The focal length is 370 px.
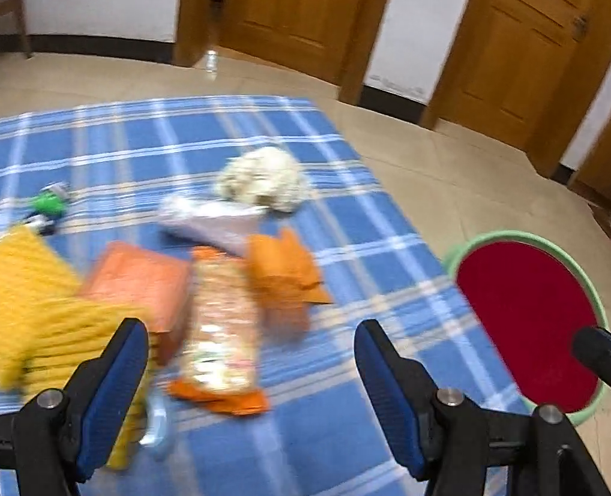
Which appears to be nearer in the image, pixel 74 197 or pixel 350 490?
pixel 350 490

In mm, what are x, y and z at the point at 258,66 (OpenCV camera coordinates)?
(-241, -1009, 1867)

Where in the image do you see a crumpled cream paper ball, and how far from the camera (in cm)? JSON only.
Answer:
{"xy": [260, 180], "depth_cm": 26.3}

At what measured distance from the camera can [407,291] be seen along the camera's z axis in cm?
26.5

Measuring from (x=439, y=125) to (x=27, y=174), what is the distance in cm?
203.9

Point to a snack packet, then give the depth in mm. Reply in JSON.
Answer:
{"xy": [221, 330], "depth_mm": 187}

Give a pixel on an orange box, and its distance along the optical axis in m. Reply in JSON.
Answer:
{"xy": [140, 285], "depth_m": 0.166}

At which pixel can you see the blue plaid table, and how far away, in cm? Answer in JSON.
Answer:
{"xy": [200, 480], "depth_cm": 15.0}

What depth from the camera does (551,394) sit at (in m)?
0.381

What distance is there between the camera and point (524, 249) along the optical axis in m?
0.404

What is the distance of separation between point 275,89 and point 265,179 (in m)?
1.616

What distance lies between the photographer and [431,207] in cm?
135.2

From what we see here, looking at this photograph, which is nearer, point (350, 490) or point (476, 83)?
point (350, 490)

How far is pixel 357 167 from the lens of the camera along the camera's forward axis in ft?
1.182

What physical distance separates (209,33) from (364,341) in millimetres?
2362

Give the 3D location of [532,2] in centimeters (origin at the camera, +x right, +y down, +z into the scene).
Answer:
(129.9, -128.1, 139.1)

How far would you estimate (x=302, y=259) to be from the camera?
0.775 feet

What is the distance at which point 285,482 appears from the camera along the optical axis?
160 millimetres

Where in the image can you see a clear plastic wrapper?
(209, 222)

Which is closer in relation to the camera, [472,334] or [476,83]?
[472,334]

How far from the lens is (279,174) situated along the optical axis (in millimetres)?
268

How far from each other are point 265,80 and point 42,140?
1.660m

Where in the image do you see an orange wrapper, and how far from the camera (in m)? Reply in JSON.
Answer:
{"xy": [281, 273], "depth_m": 0.194}
